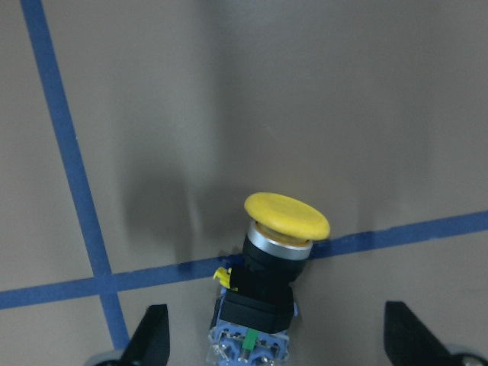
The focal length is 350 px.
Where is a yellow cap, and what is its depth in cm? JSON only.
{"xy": [288, 216], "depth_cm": 14.6}
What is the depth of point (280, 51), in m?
0.165
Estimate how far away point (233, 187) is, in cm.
17.7
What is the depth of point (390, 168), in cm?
17.3
